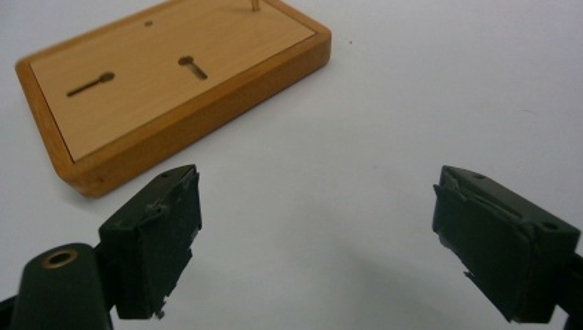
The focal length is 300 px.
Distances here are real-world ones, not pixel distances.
How far from point (451,55) is point (259,297)?
201 mm
Estimate how far from the lens point (407,175) is.
155 mm
What is the depth value of point (523,145)?
163 mm
From where the camera stands, is point (256,310) or point (527,160) closer?
Point (256,310)
Estimate the distance that separates point (523,145) and point (527,160).
10 mm
Let me know the depth of point (451,55).
209 mm
